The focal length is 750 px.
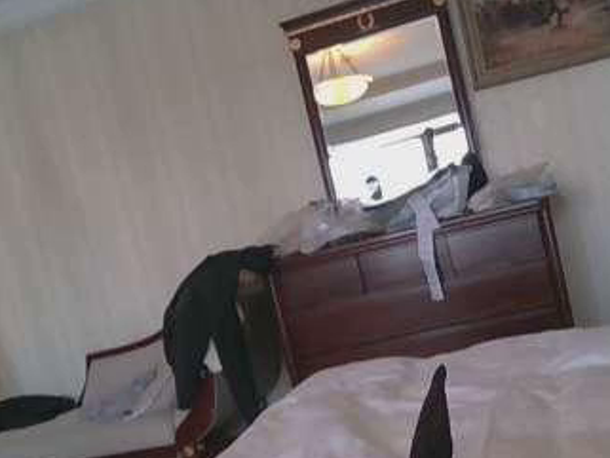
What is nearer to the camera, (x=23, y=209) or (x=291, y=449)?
(x=291, y=449)

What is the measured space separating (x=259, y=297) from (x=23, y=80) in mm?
1799

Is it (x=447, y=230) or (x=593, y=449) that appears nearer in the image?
(x=593, y=449)

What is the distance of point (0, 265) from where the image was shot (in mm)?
4036

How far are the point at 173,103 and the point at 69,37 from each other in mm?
630

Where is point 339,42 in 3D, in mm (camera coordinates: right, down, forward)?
(160, -814, 3418)

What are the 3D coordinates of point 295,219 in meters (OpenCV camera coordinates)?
(-0.034, -0.032, 3.153)

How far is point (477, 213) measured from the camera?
2.83 m

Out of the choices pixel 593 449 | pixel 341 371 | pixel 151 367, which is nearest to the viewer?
pixel 593 449

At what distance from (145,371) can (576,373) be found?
2.74 meters

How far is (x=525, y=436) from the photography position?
801 millimetres

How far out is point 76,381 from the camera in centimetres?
392.5

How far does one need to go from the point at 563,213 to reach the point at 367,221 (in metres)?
0.88

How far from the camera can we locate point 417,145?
333.2 centimetres

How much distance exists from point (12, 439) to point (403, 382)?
2654 mm

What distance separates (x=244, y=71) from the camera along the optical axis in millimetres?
3603

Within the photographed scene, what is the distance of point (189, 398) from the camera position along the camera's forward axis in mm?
2901

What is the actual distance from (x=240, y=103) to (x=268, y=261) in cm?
91.5

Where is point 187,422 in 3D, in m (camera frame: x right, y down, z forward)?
(-0.461, 0.765, 2.911)

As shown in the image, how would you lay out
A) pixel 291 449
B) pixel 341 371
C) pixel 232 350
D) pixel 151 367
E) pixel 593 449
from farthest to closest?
pixel 151 367 → pixel 232 350 → pixel 341 371 → pixel 291 449 → pixel 593 449

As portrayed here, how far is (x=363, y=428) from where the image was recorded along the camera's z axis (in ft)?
3.31

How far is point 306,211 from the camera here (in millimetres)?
3123

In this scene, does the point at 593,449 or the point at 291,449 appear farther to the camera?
the point at 291,449
